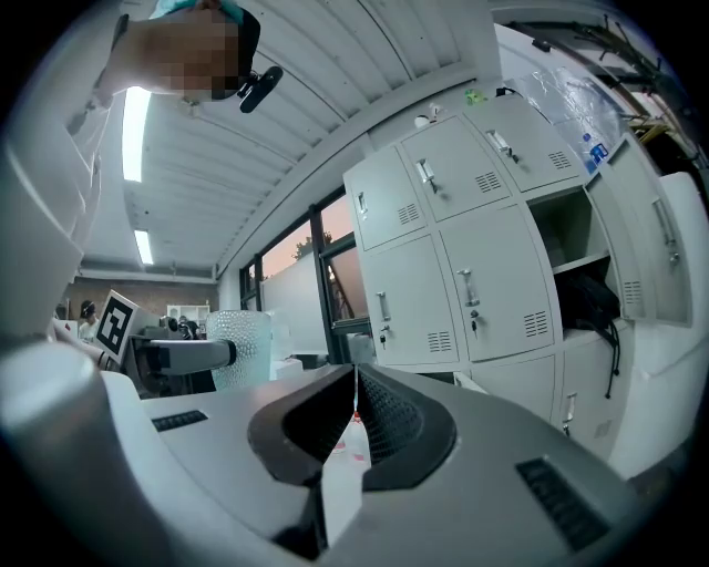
- Who is nearer to the camera, the point at pixel (238, 347) or pixel (224, 171)?
- the point at pixel (238, 347)
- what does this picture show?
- it shows a wide-angle view over a gripper's closed jaws in a room with metal lockers, windows and a person leaning in at the top.
- Checking: how far is pixel (327, 173) from my camera right now?
- about 1.56 metres
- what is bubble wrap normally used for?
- it's used to cushion fragile things so they don't break when packed or shipped.
- How far does pixel (489, 342) lie from the point of view of this shot?
- about 0.39 metres
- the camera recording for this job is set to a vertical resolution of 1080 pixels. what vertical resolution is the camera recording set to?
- it's set to 1080 pixels.
- Please verify whether the lens is less than 1 metre from pixel (307, 261).
- no
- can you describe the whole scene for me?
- it's a fisheye view from a gripper in a room with a white ribbed ceiling and strip lights. a bank of pale metal lockers stands on the right, one of them open with a black bag inside, and there are dark-framed windows next to them. on the left there's a black and white marker, a roll of bubble wrap and someone in the background, while a person with a blurred face is at the top.
